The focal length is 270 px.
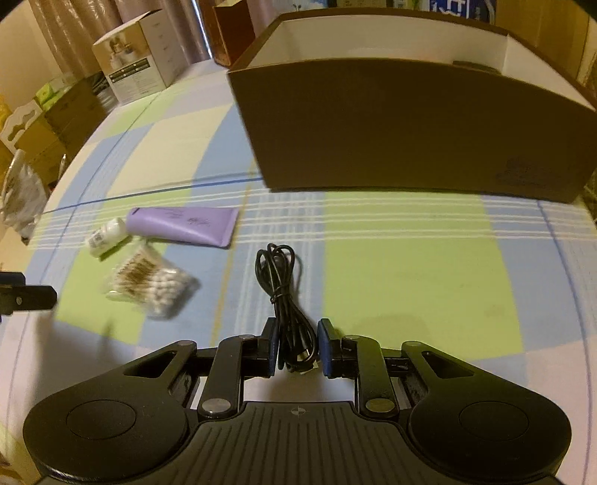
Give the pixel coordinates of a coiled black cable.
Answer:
(280, 276)

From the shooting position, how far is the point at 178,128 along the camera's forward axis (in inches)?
14.08

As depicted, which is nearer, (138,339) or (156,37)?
(138,339)

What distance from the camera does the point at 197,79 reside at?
461 millimetres

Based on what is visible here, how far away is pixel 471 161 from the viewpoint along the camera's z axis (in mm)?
187

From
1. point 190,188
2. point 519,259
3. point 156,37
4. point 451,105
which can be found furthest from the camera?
point 156,37

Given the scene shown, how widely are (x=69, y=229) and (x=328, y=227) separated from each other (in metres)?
0.354

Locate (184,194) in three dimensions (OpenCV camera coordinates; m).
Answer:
(-0.121, -0.069, 0.276)

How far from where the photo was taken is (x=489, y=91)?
13.0 centimetres

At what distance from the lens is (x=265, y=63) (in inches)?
8.61

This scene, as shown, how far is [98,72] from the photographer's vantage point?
94.3cm

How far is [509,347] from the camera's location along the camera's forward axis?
0.147 metres

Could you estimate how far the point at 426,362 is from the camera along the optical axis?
74 millimetres

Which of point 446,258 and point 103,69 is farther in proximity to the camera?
point 103,69

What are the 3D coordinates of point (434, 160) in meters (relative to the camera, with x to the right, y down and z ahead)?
(0.110, -0.078, 0.195)

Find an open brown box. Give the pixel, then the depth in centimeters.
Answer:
[410,130], 17.6 centimeters

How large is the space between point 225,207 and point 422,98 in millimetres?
193

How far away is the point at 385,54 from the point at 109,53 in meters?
0.539

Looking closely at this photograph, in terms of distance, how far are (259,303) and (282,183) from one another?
0.357 ft
